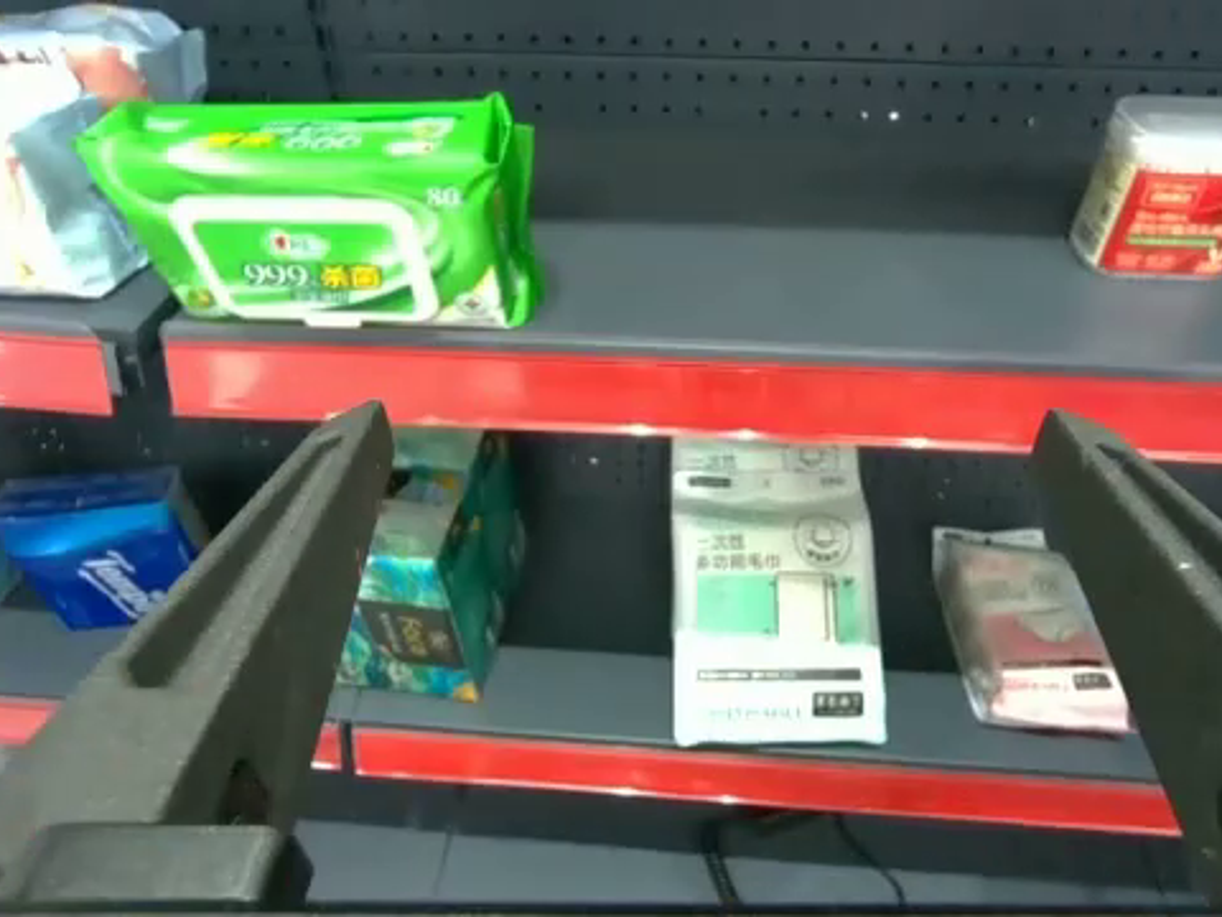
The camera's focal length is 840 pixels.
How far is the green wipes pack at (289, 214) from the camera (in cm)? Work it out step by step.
True span ≈ 19.4 cm
Endpoints: (124, 218), (524, 209)
Span in pixels = √((524 - 124)² + (218 - 209)²) = 400 px
Distance from the camera = focal length × true span / span in pixels = 840 × 19.4 / 400 = 40.7 cm
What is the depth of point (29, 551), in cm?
78.3
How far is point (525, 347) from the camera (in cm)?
43.2
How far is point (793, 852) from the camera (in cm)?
105.1
